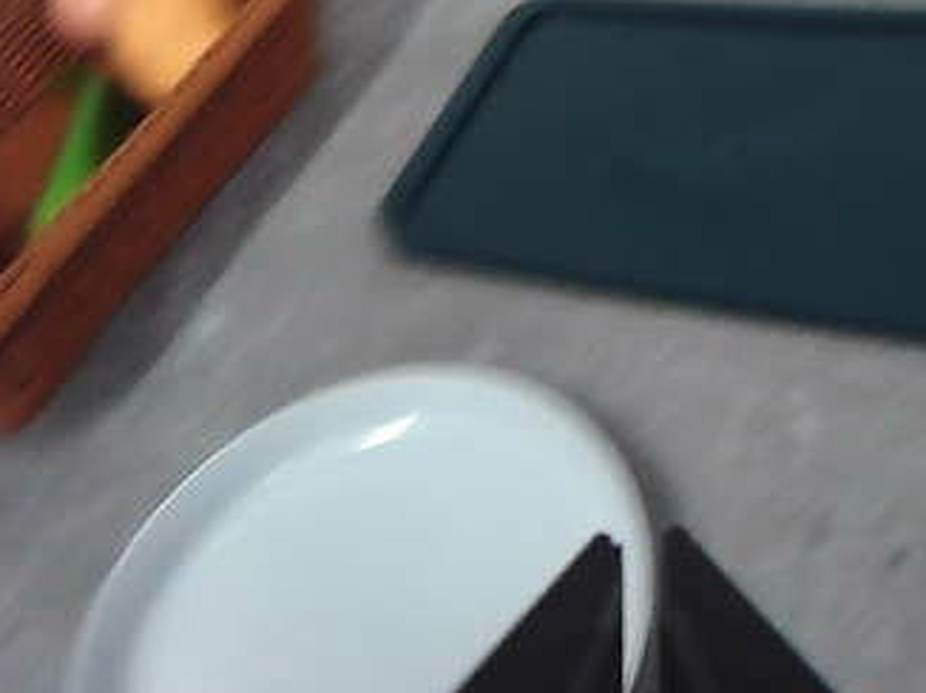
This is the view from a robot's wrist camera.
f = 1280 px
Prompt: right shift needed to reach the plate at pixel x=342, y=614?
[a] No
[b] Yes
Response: [a]

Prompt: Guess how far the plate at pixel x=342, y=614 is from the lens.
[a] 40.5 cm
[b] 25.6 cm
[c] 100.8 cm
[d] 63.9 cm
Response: [a]

